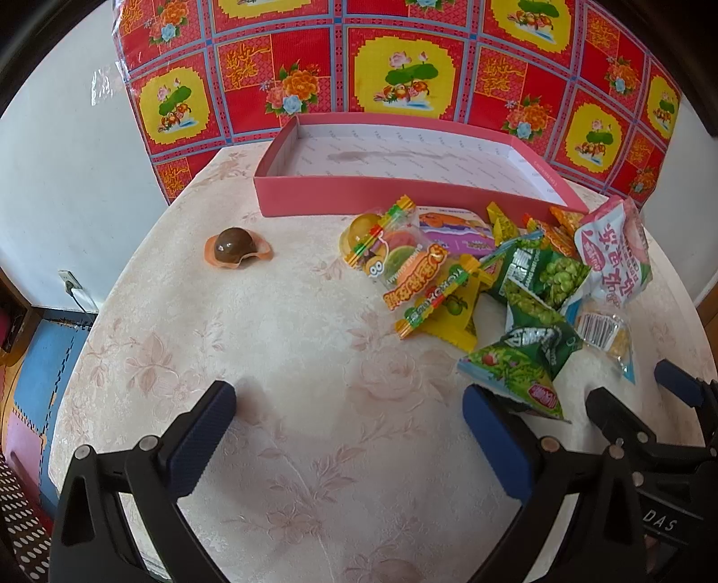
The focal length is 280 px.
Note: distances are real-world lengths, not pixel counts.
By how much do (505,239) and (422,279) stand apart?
0.08 metres

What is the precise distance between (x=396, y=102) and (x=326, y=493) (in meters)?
0.36

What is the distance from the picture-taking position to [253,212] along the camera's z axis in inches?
7.64

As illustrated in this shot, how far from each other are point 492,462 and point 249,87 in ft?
1.29

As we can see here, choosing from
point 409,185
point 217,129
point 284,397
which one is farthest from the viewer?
point 217,129

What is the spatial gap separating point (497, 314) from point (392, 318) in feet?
0.20

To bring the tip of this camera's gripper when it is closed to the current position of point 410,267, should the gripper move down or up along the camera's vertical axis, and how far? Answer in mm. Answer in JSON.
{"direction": "up", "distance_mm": 52}

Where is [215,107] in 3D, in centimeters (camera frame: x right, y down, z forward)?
(-17.1, -25.0, 24.9)

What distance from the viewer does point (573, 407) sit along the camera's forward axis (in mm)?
106

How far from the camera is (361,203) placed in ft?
0.59

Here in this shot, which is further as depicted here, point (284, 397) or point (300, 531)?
point (284, 397)

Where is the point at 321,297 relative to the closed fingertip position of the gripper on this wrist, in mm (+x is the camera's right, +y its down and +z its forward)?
(-16, -39, 17)

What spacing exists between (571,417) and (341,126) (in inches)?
13.81

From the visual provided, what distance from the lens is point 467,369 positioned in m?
0.10

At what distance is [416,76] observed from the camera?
0.23 meters

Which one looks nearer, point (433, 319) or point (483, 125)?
point (433, 319)

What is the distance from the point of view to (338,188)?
0.560 ft

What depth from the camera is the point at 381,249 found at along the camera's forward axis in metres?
0.14

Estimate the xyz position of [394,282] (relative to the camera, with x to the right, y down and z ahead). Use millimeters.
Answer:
(21, -11, 131)

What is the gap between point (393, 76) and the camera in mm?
228

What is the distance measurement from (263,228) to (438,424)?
0.16m

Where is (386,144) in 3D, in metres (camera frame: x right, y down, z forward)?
(0.041, -0.184, 0.274)

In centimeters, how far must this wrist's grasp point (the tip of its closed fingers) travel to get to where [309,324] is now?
3.3

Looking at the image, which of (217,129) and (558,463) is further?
(217,129)

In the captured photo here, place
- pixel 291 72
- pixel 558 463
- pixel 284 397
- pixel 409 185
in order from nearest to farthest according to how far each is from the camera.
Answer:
pixel 558 463 → pixel 284 397 → pixel 409 185 → pixel 291 72

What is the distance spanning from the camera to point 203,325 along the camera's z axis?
0.441ft

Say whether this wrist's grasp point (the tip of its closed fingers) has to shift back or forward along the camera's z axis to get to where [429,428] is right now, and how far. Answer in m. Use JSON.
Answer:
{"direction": "back", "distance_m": 0.024}
